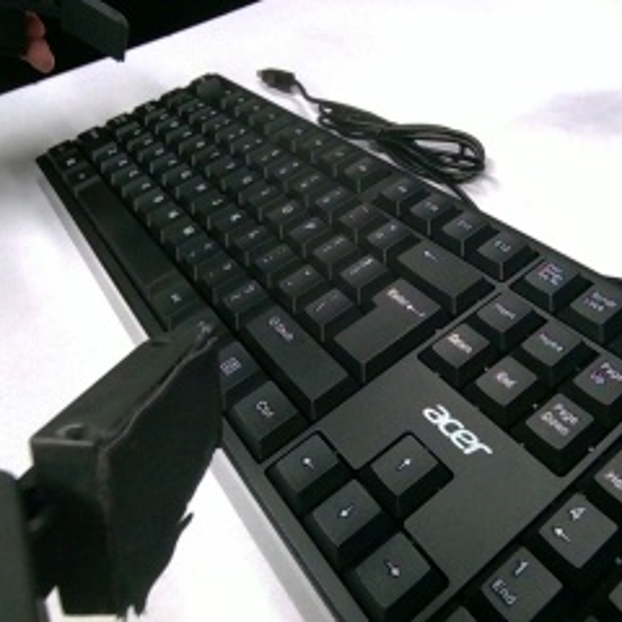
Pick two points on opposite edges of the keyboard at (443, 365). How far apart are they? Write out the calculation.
Actual span ≈ 12.7 cm
Edge pixels: (249, 492), (592, 269)
Span in the image = √((592 − 249)² + (492 − 269)²) = 409 px
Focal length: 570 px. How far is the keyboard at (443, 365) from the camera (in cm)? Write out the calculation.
Depth = focal length × actual span / span in the image = 570 × 12.7 / 409 = 17.7 cm
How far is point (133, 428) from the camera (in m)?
0.066
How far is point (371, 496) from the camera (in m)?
0.149
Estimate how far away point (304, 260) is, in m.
0.224
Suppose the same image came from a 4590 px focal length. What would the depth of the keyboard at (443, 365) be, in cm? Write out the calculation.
Depth = focal length × actual span / span in the image = 4590 × 12.7 / 409 = 142.5 cm
